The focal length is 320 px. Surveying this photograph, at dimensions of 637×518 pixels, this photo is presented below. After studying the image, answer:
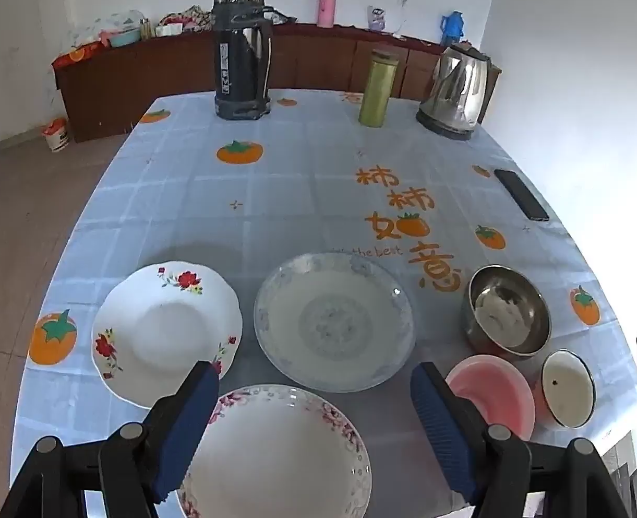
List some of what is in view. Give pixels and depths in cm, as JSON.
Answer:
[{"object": "pink-flowered plate", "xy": [275, 475], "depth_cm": 24.9}]

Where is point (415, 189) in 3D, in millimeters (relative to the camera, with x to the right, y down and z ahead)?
(176, -127, 557)

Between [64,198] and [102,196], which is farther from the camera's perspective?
[64,198]

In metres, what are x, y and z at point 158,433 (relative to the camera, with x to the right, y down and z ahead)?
(-0.044, 0.047, 0.071)

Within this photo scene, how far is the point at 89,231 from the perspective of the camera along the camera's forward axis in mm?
425

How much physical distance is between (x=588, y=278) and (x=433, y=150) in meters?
0.443

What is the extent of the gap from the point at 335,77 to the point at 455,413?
251.9 centimetres

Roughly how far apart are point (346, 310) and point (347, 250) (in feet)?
0.325

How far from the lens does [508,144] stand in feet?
6.961

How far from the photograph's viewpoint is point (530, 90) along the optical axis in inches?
68.96

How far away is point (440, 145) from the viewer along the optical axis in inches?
27.52

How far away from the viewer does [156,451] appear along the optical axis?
65mm

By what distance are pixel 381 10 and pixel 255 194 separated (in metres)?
2.526

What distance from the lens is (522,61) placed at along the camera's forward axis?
1746 mm

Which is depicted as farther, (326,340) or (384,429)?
(326,340)

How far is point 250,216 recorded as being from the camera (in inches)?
18.43

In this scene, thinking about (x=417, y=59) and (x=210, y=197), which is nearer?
(x=210, y=197)

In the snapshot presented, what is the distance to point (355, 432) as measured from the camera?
25.6cm
